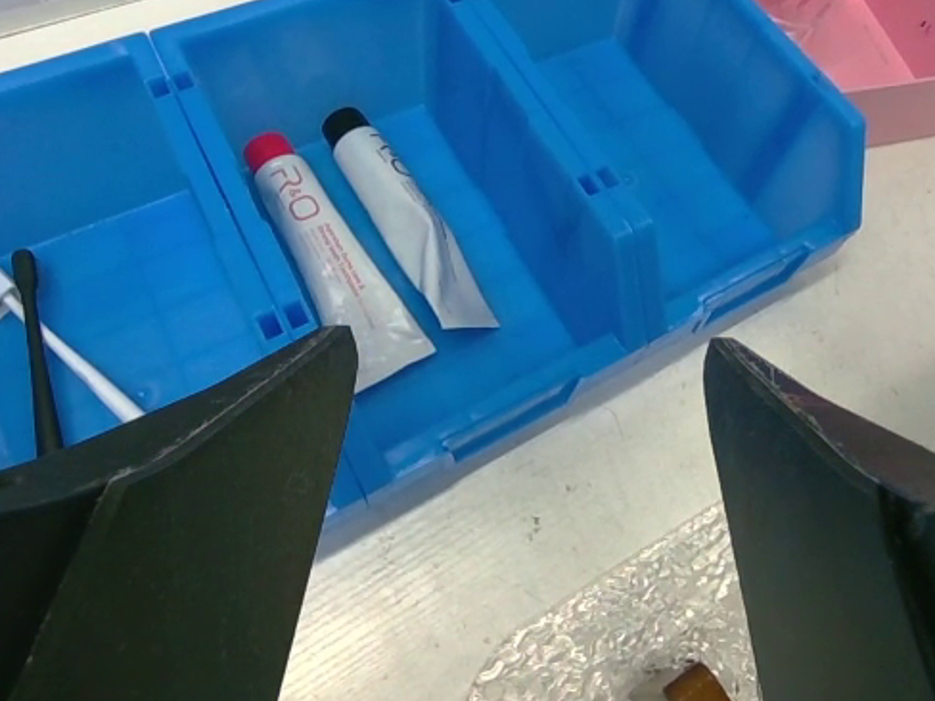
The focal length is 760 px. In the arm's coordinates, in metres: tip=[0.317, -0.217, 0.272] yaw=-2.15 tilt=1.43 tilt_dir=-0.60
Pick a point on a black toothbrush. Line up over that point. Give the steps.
Black toothbrush: at (33, 351)
Where the gripper would land: (470, 567)
Offset right in the picture ≈ -0.223 m
Offset up in the picture ≈ 0.086 m
Picture right, in the arm's axes = (cos(yaw), sin(yaw)) = (cos(-2.15), sin(-2.15)) = (-0.547, -0.837)
Picture up, in the arm's axes = (-sin(yaw), cos(yaw)) = (0.837, -0.547)
Move = offset right × picture right + offset up × picture up = -0.223 × (-0.547, -0.837) + 0.086 × (0.837, -0.547) = (0.194, 0.140) m
Goal = tip + move = (0.317, -0.217) + (0.194, 0.140) = (0.511, -0.077) m
Distance to move = √(0.194² + 0.140²) = 0.239 m
Already lined up (within 0.02 m)? 0.239 ≥ 0.02, so no
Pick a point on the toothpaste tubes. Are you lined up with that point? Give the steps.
Toothpaste tubes: at (355, 255)
Where the gripper would land: (470, 567)
Offset right in the picture ≈ -0.074 m
Offset up in the picture ≈ 0.150 m
Picture right, in the arm's axes = (cos(yaw), sin(yaw)) = (cos(-2.15), sin(-2.15)) = (-0.547, -0.837)
Picture up, in the arm's axes = (-sin(yaw), cos(yaw)) = (0.837, -0.547)
Move = offset right × picture right + offset up × picture up = -0.074 × (-0.547, -0.837) + 0.150 × (0.837, -0.547) = (0.166, -0.020) m
Goal = tip + move = (0.317, -0.217) + (0.166, -0.020) = (0.483, -0.237) m
Distance to move = √(0.166² + (-0.020)²) = 0.167 m
Lined up (within 0.02 m)? 0.167 ≥ 0.02, so no
